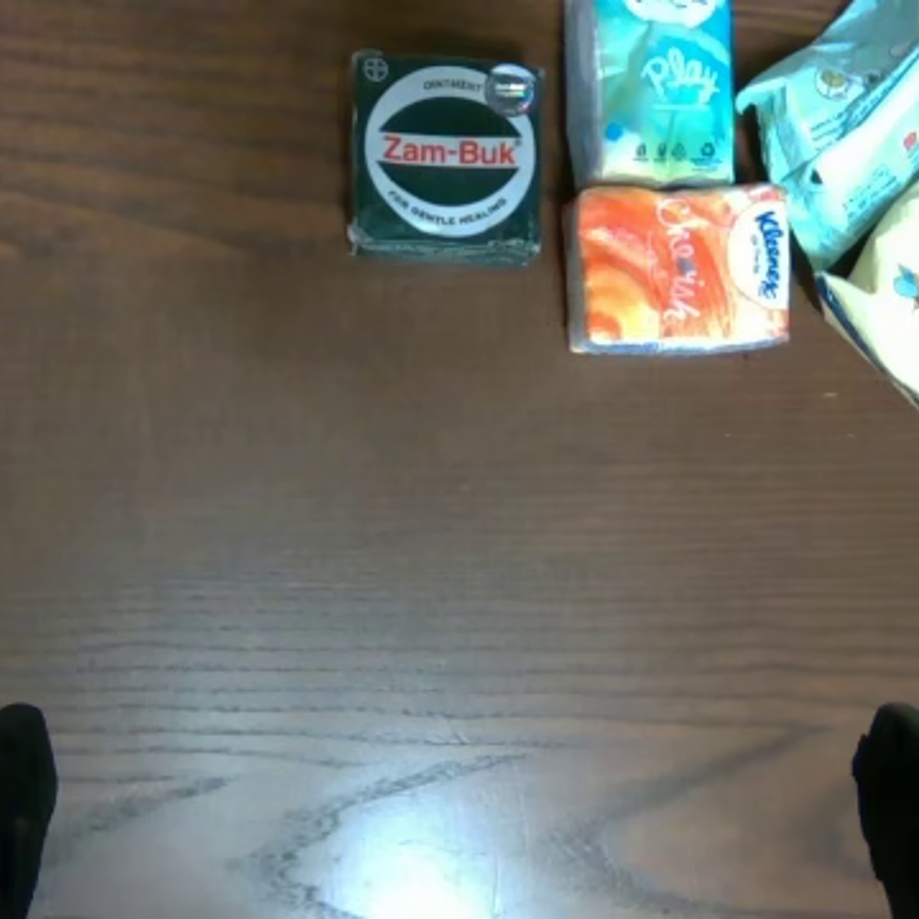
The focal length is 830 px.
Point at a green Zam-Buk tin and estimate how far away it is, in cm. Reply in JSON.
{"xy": [448, 111], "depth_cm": 27.0}
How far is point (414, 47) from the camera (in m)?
0.292
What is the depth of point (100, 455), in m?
0.282
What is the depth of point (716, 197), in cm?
27.6
